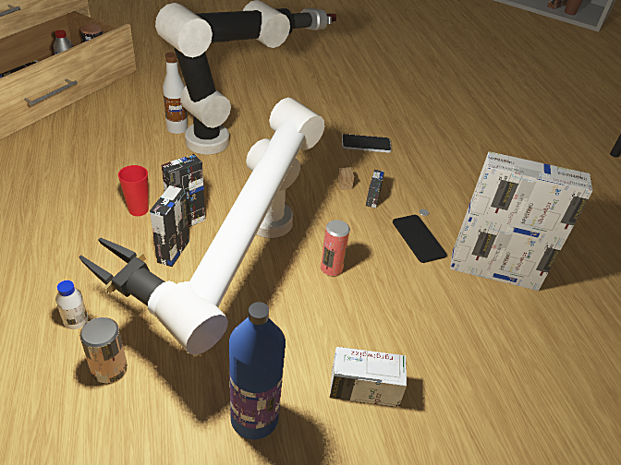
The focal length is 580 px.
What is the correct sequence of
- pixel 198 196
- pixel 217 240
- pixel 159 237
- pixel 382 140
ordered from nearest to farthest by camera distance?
pixel 217 240
pixel 159 237
pixel 198 196
pixel 382 140

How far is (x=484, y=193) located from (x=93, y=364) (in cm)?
84.0

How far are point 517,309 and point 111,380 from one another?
878 mm

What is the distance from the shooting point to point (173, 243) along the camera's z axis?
128.0 cm

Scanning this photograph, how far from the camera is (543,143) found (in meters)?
1.826

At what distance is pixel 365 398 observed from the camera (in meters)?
1.092

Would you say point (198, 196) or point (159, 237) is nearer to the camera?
point (159, 237)

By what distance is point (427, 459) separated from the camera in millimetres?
1032

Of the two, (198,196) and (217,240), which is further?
(198,196)

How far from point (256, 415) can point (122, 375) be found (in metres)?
0.293

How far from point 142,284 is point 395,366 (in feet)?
1.583

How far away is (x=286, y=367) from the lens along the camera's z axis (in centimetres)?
114.6

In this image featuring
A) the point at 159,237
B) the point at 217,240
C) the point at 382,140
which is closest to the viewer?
the point at 217,240

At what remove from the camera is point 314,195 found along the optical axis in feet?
5.057

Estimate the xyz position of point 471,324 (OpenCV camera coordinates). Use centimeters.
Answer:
(35.4, 20.2, 126.6)

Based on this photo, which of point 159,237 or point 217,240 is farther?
point 159,237

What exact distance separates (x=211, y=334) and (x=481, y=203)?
0.640 m

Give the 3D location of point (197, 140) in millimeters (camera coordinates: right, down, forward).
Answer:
(-315, -256, 1615)

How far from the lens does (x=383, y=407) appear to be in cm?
110.0

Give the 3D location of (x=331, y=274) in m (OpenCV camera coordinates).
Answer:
(0.048, 0.096, 1.326)

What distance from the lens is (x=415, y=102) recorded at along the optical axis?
1939 mm

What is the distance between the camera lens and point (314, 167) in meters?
1.630

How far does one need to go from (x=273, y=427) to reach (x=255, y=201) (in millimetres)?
418
